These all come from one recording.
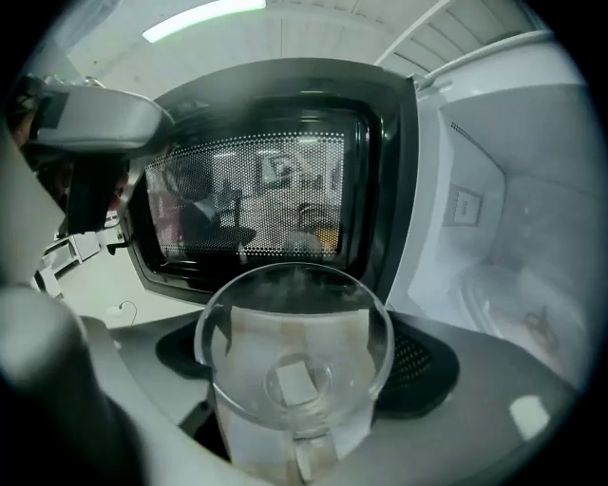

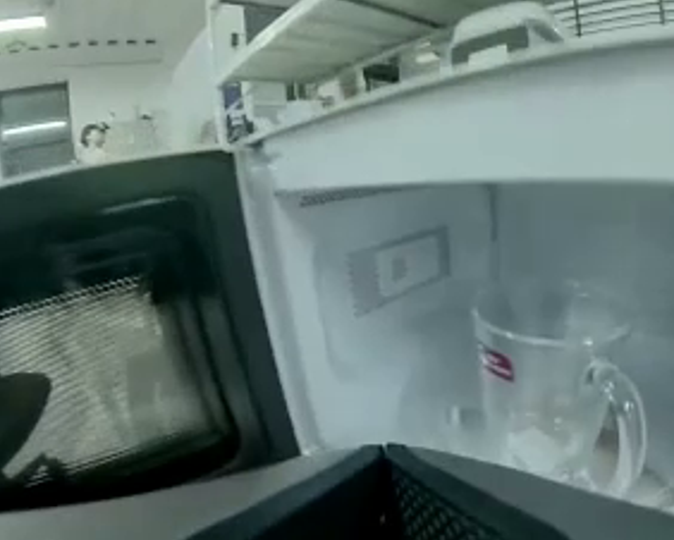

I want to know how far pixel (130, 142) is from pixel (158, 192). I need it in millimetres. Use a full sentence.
The actual distance between pixel (130, 142) and pixel (158, 192) is close to 4534 mm.
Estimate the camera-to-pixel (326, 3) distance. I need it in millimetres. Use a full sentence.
The distance between the lens and pixel (326, 3) is 943 mm.
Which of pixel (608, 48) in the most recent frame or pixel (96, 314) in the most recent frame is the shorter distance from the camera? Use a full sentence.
Between pixel (608, 48) in the most recent frame and pixel (96, 314) in the most recent frame, the lens is nearest to pixel (608, 48) in the most recent frame.
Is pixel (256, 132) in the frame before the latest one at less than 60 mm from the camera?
Nope
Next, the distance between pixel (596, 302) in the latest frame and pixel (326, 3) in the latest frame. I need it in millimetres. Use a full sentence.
The distance from pixel (596, 302) in the latest frame to pixel (326, 3) in the latest frame is 1090 mm.
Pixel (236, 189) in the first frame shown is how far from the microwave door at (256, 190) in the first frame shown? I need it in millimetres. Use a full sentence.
The estimated distance from pixel (236, 189) in the first frame shown to the microwave door at (256, 190) in the first frame shown is 20 mm.
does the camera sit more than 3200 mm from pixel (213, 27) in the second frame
Nope
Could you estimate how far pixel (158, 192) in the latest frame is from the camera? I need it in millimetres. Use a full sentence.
Pixel (158, 192) in the latest frame has a depth from the camera of 183 mm.
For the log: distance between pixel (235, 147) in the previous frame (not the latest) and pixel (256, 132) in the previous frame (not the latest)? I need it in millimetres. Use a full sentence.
Measured in 3D, the distance from pixel (235, 147) in the previous frame (not the latest) to pixel (256, 132) in the previous frame (not the latest) is 22 mm.
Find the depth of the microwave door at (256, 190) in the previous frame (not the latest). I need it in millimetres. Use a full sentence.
The microwave door at (256, 190) in the previous frame (not the latest) sits 118 mm from the camera.
